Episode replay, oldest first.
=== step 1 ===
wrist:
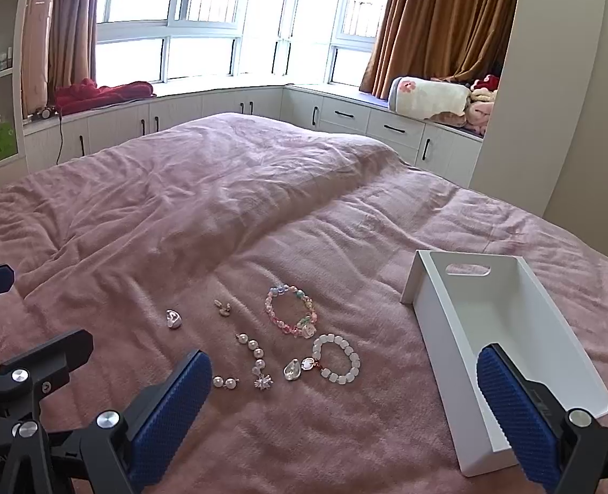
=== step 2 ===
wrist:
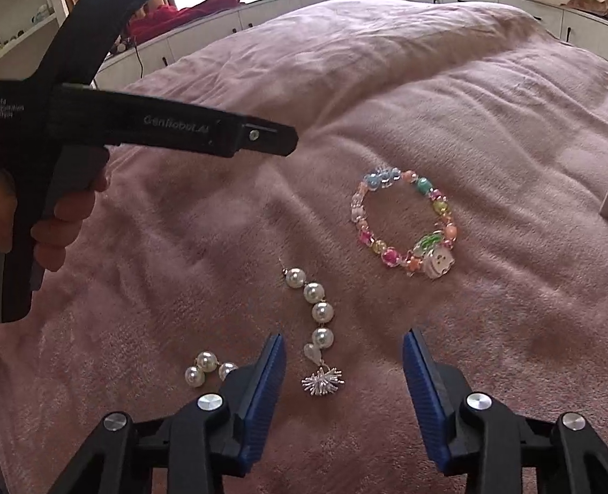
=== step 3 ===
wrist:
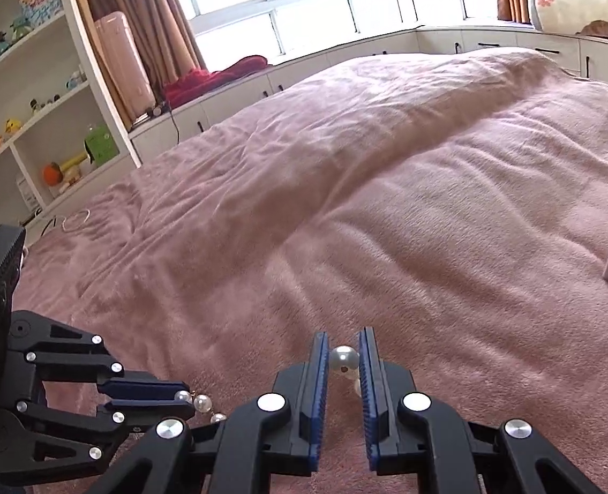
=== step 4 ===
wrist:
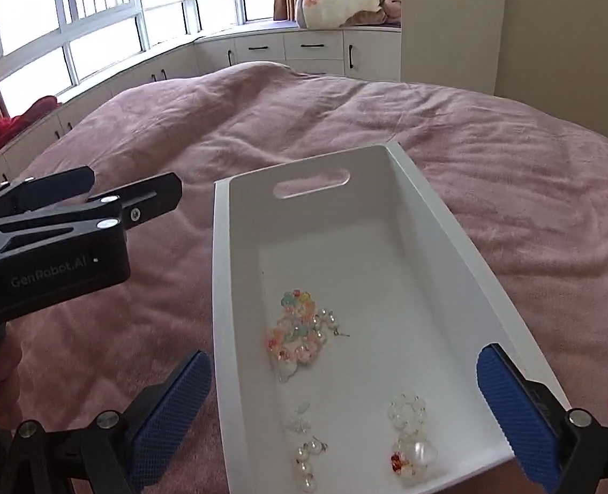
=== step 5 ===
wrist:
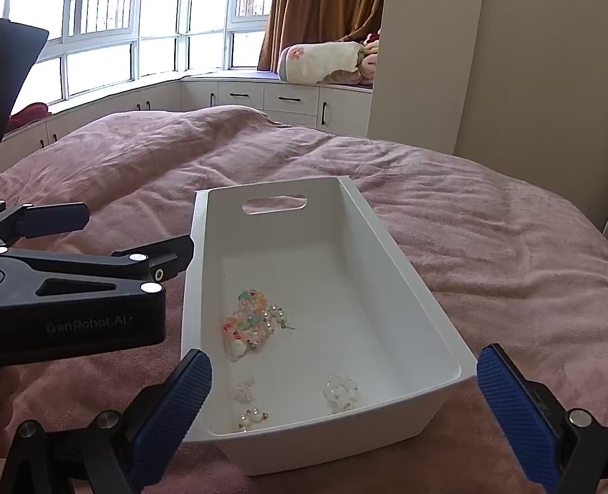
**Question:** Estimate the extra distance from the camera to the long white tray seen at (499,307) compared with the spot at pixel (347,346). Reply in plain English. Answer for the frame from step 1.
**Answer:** Just about 0.065 m.

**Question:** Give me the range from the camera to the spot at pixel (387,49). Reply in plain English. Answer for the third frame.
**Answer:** Roughly 1.659 m from the viewpoint.

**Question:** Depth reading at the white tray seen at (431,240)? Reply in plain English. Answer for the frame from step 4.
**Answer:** Approximately 0.249 m.

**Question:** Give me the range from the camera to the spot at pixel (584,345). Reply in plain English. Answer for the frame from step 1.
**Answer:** Approximately 0.388 m.

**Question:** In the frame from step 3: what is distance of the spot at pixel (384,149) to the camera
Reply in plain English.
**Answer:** It's about 0.361 m away.

